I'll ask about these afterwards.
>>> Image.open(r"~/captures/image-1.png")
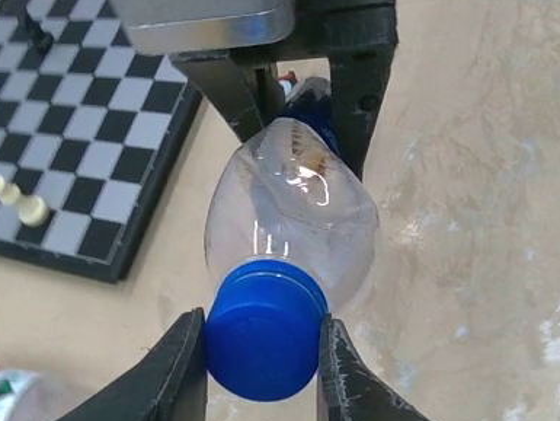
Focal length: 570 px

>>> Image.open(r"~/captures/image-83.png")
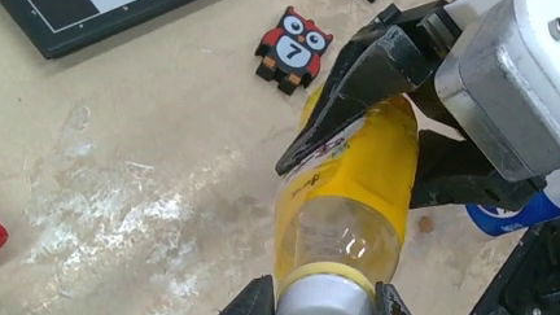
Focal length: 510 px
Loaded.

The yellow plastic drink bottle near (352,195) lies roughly 4 cm from the fingertips.
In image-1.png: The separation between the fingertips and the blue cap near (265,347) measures 1 cm.
